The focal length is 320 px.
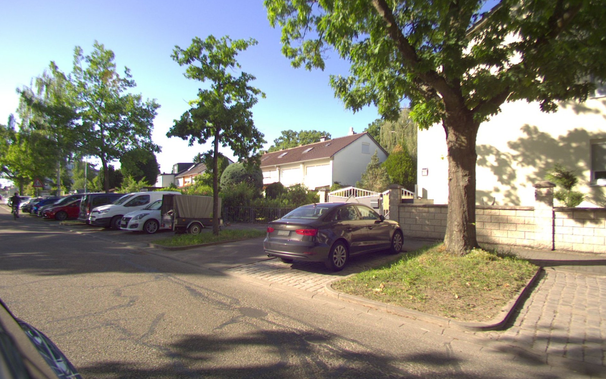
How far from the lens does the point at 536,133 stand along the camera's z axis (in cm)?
1096

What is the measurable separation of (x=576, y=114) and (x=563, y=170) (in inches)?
86.7

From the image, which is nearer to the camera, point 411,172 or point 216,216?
point 216,216

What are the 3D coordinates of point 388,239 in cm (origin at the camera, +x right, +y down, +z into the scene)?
(220, 125, 825)

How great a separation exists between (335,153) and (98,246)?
934 inches

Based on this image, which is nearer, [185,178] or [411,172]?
[411,172]

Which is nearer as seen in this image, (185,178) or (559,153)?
(559,153)

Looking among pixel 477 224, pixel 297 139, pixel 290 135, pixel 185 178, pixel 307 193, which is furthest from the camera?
pixel 290 135

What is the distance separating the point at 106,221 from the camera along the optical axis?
14.5m

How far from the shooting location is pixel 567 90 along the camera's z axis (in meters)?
5.90

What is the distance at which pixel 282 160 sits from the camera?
3900cm

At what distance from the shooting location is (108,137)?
17.8 m

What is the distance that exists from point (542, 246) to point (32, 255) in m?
13.3

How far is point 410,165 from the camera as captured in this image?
29.8 meters

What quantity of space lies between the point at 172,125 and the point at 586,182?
13414 millimetres

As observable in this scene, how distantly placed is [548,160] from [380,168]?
49.4 feet

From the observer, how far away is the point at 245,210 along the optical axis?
60.3 ft

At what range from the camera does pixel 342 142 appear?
111 ft

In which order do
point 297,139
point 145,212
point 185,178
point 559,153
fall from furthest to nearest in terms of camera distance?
point 297,139, point 185,178, point 145,212, point 559,153

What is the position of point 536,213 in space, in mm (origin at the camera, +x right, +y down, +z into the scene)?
(6334, 620, 8680)

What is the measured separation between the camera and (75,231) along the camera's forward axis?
14.5m

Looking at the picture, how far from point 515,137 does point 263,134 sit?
911cm

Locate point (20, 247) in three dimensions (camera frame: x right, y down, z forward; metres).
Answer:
(-8.21, 1.64, 9.12)
